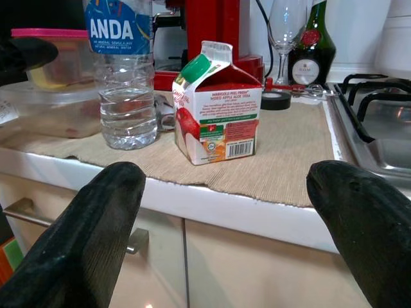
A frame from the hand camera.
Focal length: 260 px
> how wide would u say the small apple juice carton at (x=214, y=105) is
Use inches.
3.3 inches
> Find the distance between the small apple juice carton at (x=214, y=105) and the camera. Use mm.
227 millimetres
